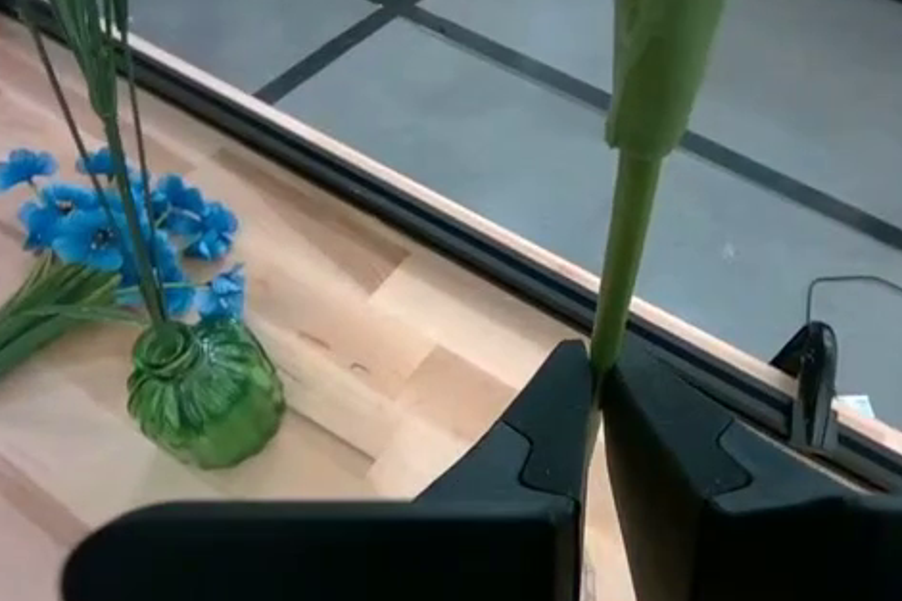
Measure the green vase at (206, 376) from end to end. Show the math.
Real size ~ 7.5 cm
Edge pixels: (206, 321), (206, 467)
Size in the image = 467 - 321 = 146 px
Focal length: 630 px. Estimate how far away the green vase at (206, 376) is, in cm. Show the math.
Distance from the camera = focal length * real size / size in the image = 630 * 7.5 / 146 = 32.4 cm
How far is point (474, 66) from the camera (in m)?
1.83
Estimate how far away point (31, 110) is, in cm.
45.9
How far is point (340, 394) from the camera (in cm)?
35.3
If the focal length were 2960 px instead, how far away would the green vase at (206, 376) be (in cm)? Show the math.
Distance from the camera = focal length * real size / size in the image = 2960 * 7.5 / 146 = 152.1 cm
